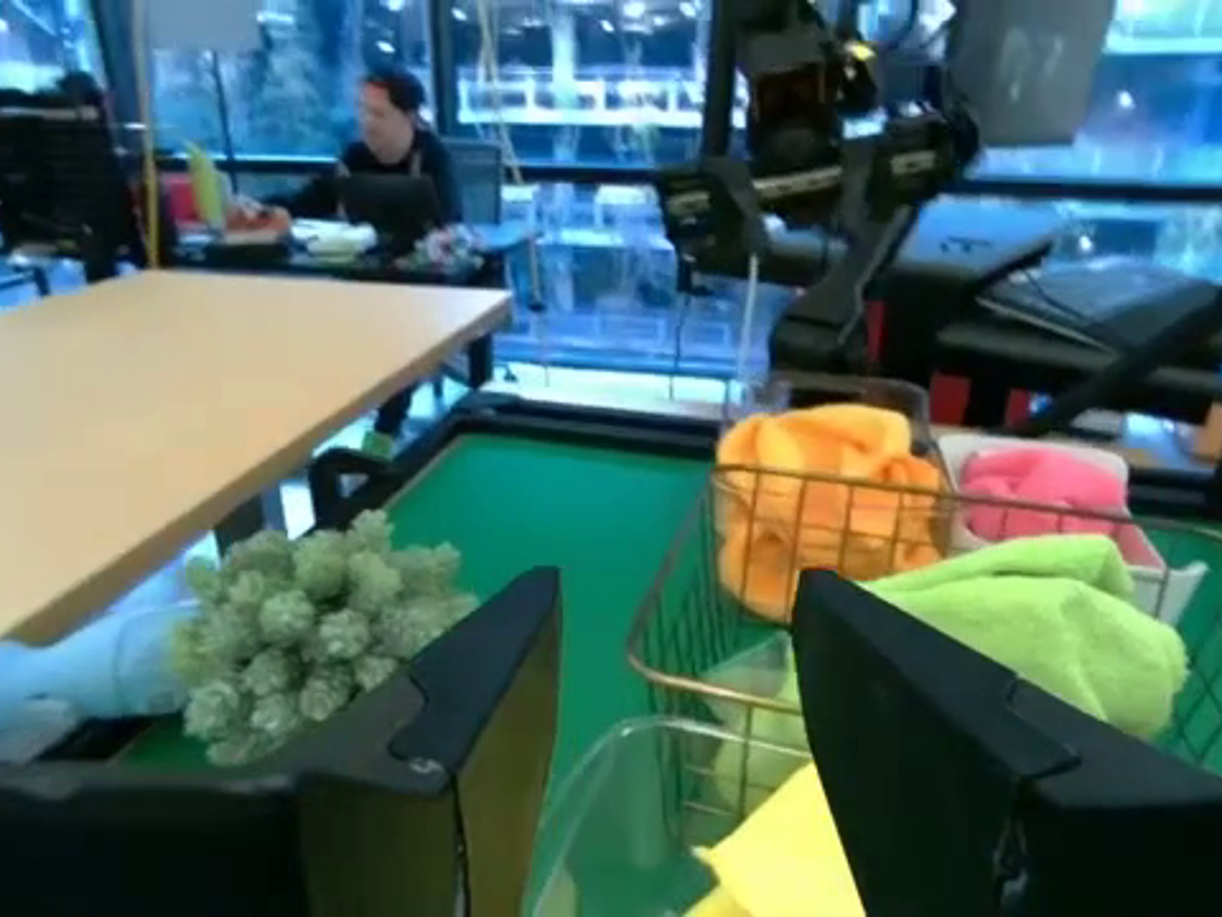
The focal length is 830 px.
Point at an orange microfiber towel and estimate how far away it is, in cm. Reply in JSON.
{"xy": [795, 520], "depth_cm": 56.1}
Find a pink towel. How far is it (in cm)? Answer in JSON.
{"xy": [1039, 475], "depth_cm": 56.9}
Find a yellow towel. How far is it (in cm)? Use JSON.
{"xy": [780, 864], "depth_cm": 25.4}
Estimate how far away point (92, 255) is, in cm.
231.6
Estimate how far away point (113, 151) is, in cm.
216.2
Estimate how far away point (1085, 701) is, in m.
0.310
